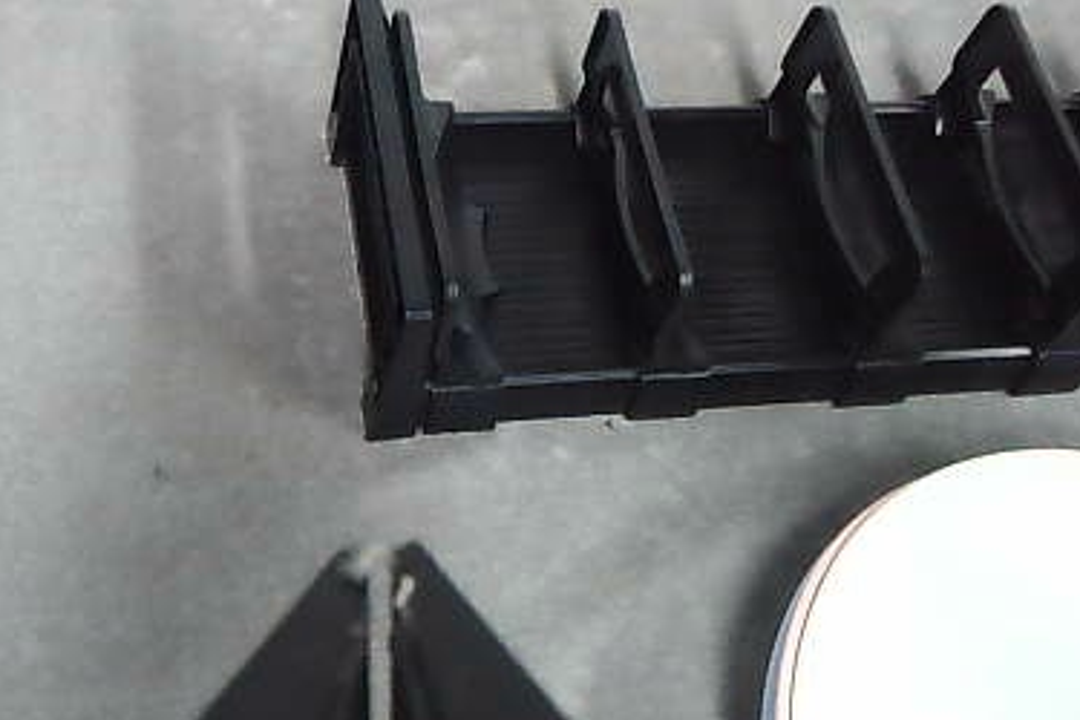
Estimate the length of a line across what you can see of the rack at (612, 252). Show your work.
Physical size ~ 12.5 cm
Edges: (804, 21), (804, 398)
Apparent size = 398 - 21 = 377 px
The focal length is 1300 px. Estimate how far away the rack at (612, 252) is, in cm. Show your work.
Depth = focal length * physical size / apparent size = 1300 * 12.5 / 377 = 43.1 cm
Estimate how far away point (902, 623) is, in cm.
40.0
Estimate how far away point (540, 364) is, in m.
0.426
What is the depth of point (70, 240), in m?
0.434
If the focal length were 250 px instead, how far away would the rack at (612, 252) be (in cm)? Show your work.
Depth = focal length * physical size / apparent size = 250 * 12.5 / 377 = 8.3 cm
